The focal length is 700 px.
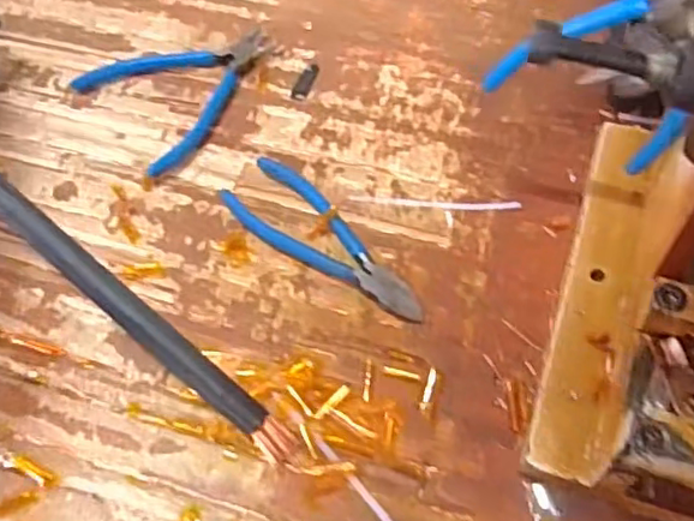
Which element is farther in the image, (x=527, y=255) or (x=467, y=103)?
(x=467, y=103)

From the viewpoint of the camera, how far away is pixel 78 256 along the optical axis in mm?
399

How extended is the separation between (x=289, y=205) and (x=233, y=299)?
0.252 feet

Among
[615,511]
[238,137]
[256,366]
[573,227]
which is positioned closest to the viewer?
[615,511]

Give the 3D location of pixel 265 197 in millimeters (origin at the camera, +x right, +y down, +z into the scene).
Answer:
(-54, -42, 466)

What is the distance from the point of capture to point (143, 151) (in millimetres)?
490

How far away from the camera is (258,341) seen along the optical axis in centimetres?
41.0

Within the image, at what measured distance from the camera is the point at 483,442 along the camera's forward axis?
0.379 meters

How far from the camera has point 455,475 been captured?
36.8 cm

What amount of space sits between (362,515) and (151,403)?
0.433 feet

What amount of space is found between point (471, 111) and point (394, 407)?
0.750 feet

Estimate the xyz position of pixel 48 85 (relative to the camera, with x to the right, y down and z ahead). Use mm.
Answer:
(-224, -131, 525)

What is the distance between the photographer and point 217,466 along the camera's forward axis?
1.222ft

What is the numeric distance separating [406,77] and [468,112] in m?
0.056

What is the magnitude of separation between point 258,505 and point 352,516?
0.049m

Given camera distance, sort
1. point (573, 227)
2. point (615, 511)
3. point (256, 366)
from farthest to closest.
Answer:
point (573, 227) > point (256, 366) > point (615, 511)

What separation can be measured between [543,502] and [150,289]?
0.834 ft

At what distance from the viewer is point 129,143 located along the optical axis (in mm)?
493

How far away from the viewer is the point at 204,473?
371 millimetres

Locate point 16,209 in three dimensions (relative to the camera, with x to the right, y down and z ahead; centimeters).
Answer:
(-19.1, -3.0, 40.5)

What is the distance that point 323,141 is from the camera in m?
0.491

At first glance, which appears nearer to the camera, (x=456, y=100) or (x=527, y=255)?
(x=527, y=255)
